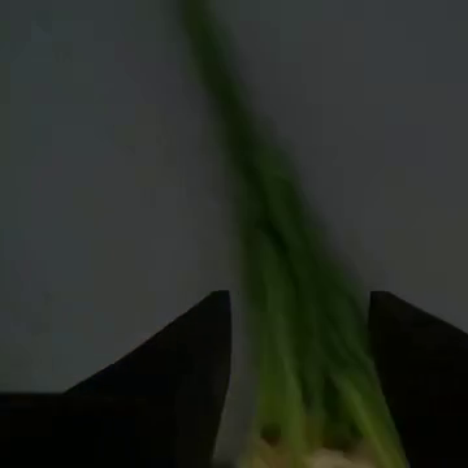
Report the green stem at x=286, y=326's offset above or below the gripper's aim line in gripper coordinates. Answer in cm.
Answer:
Move the gripper 3.0cm down.
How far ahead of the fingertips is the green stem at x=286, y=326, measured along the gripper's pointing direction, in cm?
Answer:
3.8cm from the fingertips.
